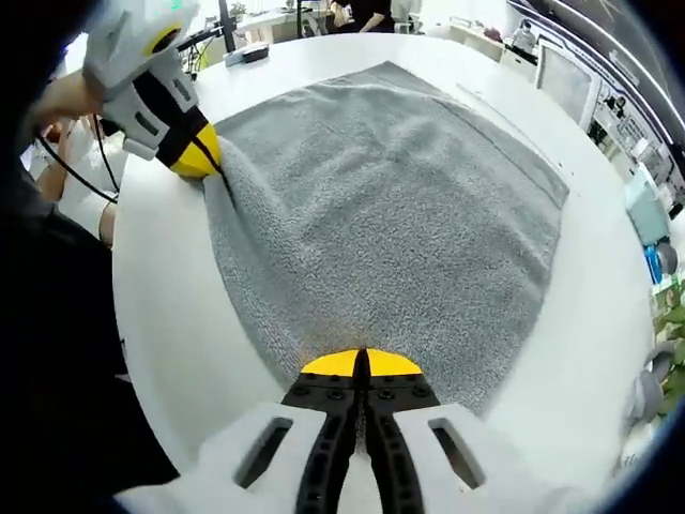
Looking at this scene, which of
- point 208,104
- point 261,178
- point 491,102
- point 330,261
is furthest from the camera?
point 491,102

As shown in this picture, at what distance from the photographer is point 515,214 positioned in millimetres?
163

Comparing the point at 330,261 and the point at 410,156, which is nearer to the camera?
the point at 330,261

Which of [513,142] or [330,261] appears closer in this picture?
[330,261]

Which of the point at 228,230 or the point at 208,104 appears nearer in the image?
the point at 228,230

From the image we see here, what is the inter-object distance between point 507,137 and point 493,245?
0.179 m

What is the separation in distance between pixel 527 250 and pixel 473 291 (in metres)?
0.071

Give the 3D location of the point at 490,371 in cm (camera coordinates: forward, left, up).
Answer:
(11.2, -8.7, -7.8)

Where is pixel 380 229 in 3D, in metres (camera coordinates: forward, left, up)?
(0.148, -0.017, 0.013)

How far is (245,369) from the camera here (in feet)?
0.356

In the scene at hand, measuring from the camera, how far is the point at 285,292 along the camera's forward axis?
0.417 ft

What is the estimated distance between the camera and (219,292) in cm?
12.7

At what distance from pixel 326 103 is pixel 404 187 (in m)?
0.149

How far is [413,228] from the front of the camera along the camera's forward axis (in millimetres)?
148

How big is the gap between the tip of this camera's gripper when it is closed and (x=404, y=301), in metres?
0.031

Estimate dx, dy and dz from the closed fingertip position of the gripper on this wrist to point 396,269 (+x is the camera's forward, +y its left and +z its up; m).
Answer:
(0.009, -0.014, 0.044)

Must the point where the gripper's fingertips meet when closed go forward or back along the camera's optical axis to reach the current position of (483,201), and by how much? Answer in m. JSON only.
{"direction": "forward", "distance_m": 0.034}

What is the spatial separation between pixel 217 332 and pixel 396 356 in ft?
0.351

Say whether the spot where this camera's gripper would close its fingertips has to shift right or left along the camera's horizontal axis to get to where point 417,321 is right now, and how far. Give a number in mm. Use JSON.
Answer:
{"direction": "right", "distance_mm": 26}

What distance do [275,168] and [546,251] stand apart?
0.247m

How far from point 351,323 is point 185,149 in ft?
0.597

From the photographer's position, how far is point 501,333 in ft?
0.397

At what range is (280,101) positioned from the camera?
21.8cm

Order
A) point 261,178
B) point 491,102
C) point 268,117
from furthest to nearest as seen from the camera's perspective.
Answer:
point 491,102 → point 268,117 → point 261,178

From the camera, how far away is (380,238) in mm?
145

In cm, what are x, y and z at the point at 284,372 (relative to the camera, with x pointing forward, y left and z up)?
(10.9, 3.9, -6.8)

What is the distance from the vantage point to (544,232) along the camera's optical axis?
15.9 centimetres
